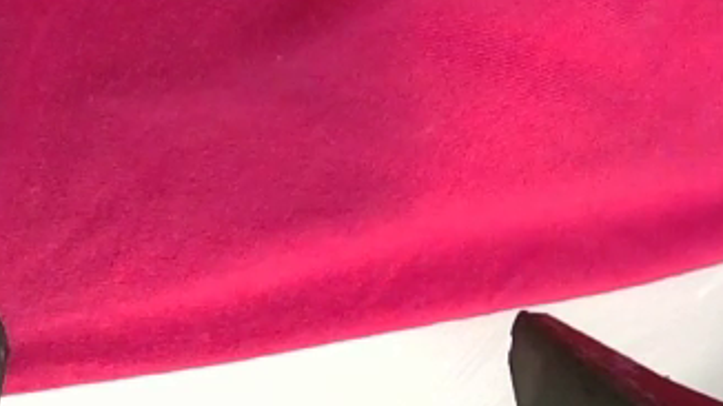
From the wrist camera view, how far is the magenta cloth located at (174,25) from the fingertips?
6 cm
